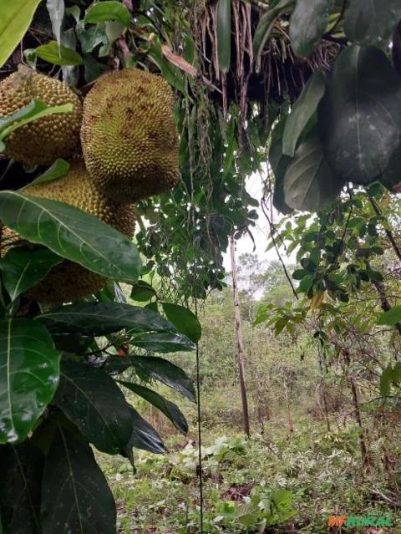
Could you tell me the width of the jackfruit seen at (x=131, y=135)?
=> 0.8ft
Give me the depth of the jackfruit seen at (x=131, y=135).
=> 6.0ft
